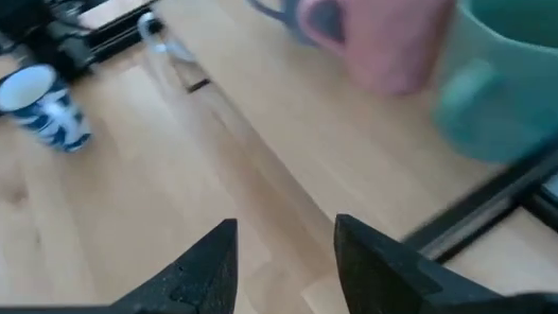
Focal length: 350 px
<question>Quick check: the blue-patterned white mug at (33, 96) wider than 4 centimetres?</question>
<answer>yes</answer>
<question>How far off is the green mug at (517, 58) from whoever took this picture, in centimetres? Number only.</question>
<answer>16.4</answer>
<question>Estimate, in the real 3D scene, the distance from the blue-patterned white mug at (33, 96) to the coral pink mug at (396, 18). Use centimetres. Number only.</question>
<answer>42.6</answer>
